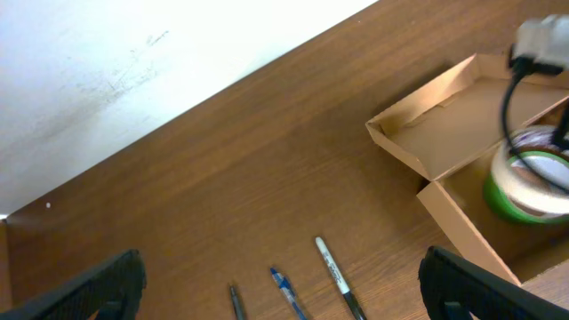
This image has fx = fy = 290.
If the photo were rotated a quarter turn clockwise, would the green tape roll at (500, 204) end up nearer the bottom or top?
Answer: bottom
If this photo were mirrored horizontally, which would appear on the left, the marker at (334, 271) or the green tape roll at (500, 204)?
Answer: the green tape roll
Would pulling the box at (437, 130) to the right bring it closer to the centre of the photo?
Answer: no
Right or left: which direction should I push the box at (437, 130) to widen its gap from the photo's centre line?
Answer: right
